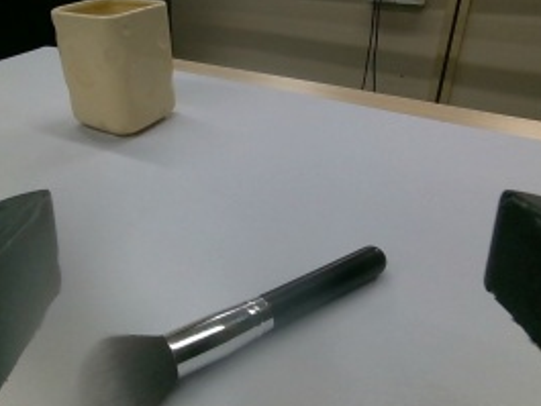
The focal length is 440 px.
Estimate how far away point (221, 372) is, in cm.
19.7
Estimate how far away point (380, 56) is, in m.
1.447
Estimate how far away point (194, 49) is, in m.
1.803
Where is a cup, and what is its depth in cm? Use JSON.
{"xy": [111, 27], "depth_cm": 35.3}
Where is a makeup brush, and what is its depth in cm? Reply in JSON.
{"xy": [137, 364], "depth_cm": 17.6}
